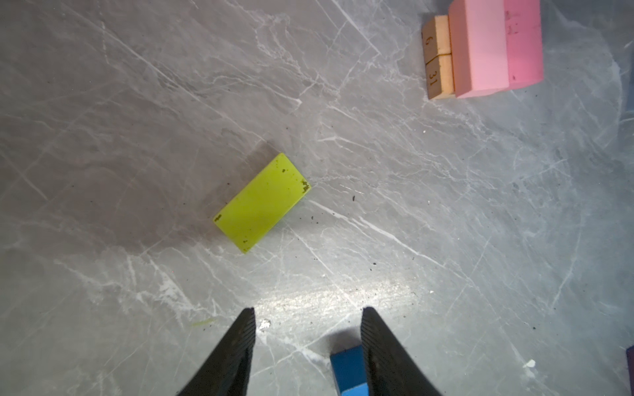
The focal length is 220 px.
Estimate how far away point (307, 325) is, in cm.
17.0
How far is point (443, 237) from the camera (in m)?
0.183
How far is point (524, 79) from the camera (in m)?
0.152
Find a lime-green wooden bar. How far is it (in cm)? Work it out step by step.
Pixel: (262, 202)
Endpoints: (227, 237), (297, 169)
Size in pixels = sqrt((297 - 227)^2 + (237 - 169)^2) = 98 px
Real size ≈ 6.0 cm
Distance = focal length * real size / size in pixels = 220 * 6.0 / 98 = 13.5 cm
